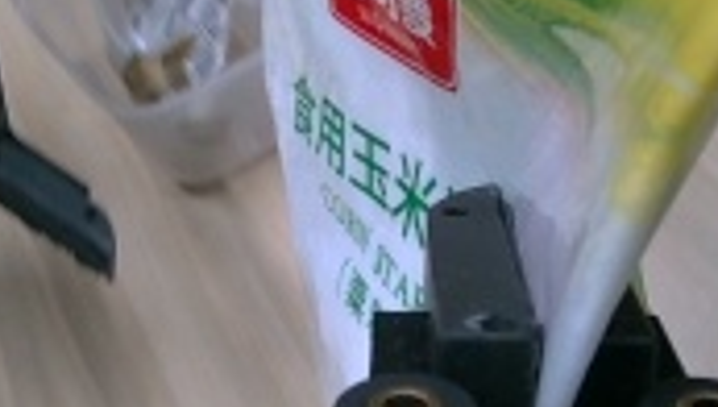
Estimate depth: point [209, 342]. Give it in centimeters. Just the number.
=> 30.1
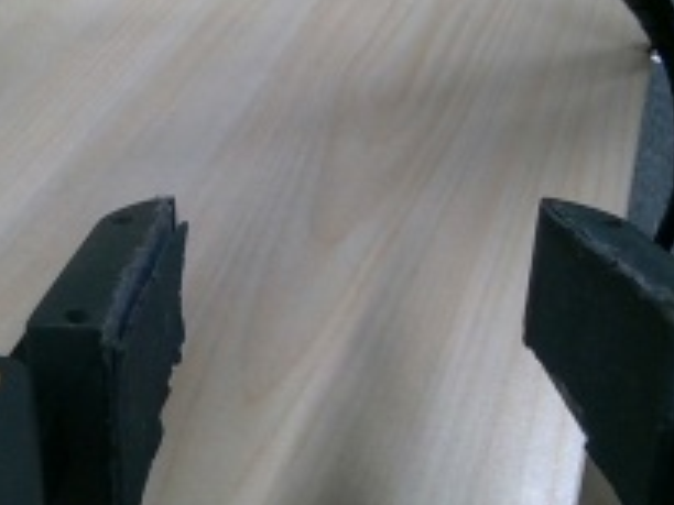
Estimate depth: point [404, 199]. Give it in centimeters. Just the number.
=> 18.7
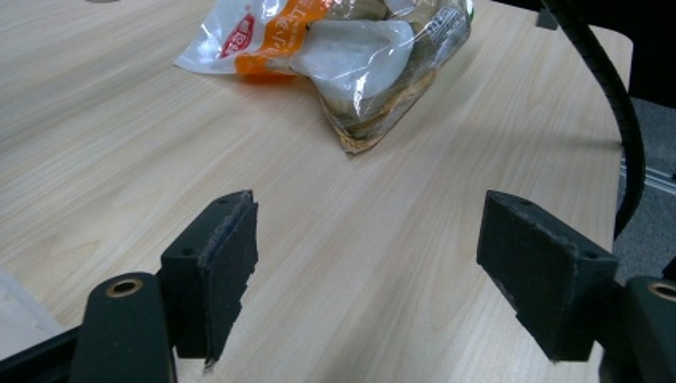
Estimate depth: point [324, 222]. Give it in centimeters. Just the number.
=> 19.6
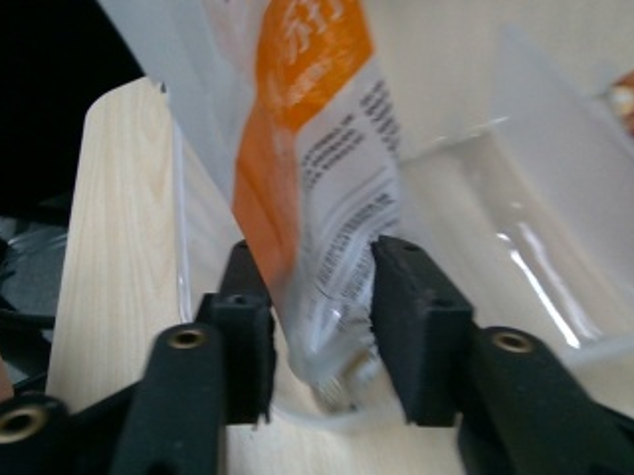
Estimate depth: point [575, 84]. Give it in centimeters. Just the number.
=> 22.9
